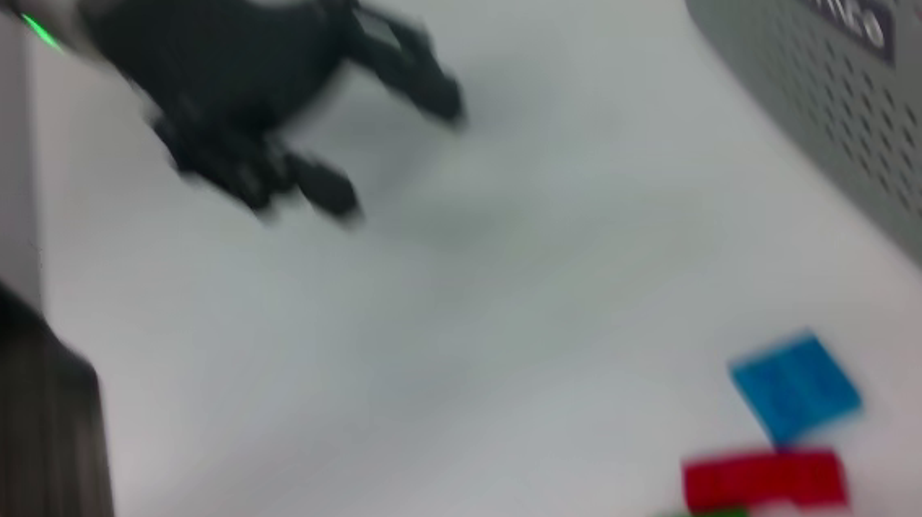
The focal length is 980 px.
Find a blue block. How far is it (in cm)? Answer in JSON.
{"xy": [794, 386], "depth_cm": 33.3}
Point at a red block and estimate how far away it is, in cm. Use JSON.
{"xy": [804, 478], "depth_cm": 31.4}
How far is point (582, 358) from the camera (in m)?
0.377
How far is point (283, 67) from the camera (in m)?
0.374
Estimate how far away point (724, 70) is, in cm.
44.3
